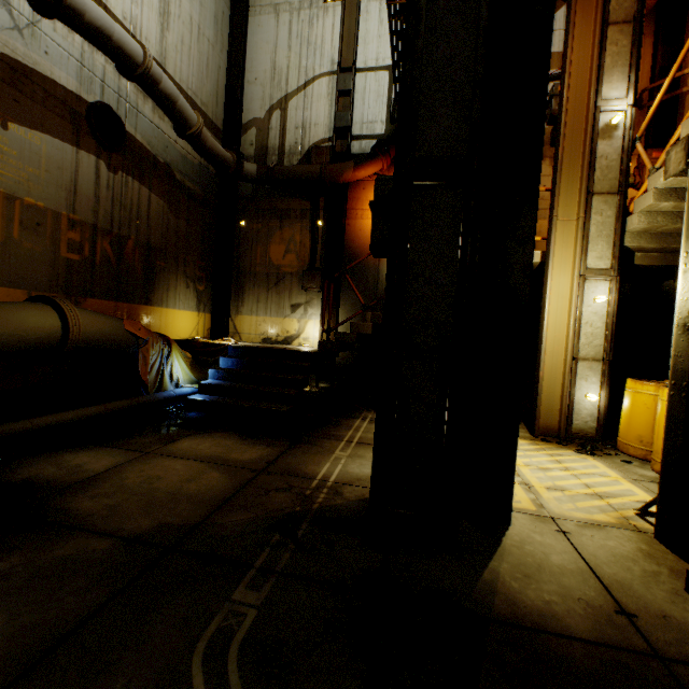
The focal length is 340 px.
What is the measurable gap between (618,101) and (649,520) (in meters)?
6.87

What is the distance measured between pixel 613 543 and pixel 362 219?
872cm

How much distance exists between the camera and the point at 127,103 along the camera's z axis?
7016 mm

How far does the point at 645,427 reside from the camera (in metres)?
5.25

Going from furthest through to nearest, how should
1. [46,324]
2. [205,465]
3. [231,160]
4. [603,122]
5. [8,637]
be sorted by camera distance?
[231,160]
[603,122]
[46,324]
[205,465]
[8,637]

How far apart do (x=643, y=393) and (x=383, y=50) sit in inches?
411

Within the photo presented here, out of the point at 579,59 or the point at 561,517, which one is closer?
the point at 561,517

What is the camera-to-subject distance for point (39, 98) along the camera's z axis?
17.8 feet

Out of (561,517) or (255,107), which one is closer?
(561,517)

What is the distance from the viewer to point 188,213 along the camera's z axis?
29.8 feet

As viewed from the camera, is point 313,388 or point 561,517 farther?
point 313,388

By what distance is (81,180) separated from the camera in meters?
6.20

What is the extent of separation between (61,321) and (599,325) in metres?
8.69

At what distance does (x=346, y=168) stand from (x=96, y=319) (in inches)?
267

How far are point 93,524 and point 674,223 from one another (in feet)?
28.9

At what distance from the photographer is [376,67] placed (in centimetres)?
956

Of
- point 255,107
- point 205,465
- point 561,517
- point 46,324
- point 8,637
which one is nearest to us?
point 8,637

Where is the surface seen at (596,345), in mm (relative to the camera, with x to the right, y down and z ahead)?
(4583, 10, 6254)

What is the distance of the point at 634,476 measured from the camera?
4.61 metres

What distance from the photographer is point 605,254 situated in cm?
621

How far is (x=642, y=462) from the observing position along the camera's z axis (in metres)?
5.25

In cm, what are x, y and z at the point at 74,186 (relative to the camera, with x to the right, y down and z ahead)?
(-477, -279, 609)

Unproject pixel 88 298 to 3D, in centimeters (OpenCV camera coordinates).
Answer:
(-483, -86, 651)
